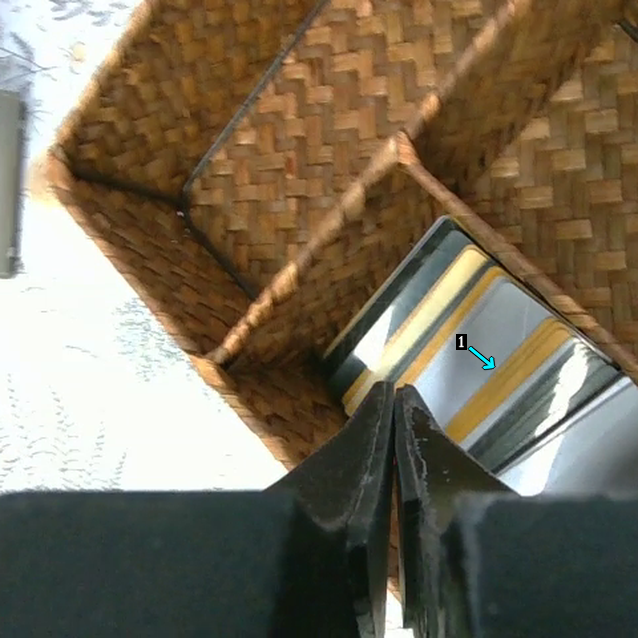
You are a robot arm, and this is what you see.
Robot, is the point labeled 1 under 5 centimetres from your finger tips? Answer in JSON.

{"result": false}

